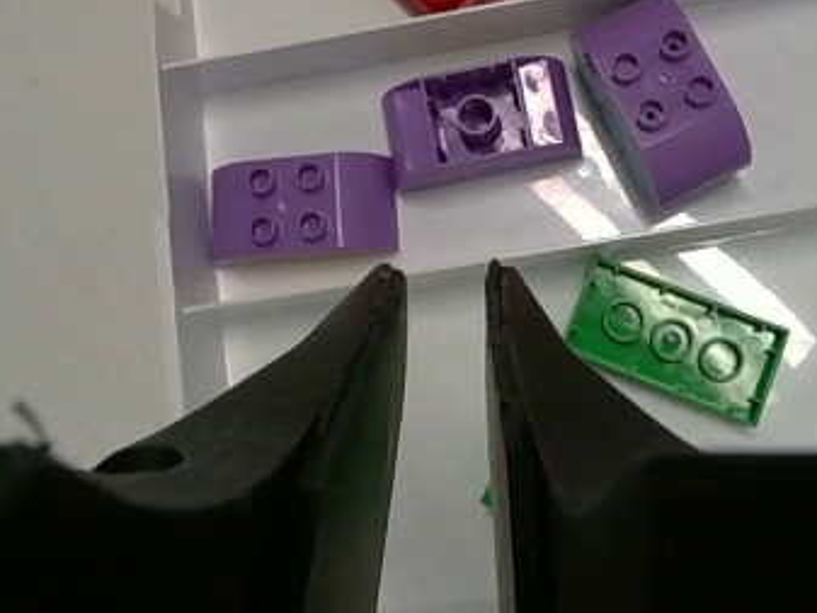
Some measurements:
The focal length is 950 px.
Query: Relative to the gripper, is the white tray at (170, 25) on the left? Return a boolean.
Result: true
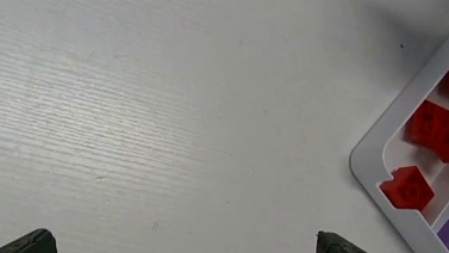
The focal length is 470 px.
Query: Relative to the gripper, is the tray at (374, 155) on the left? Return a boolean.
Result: false
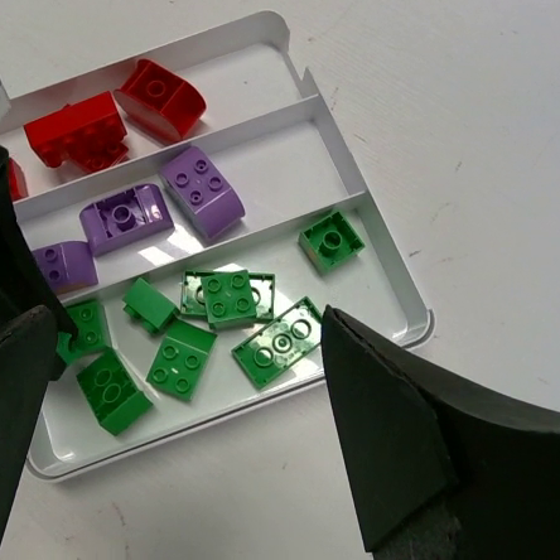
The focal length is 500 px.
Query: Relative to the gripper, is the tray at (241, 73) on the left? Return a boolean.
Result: false
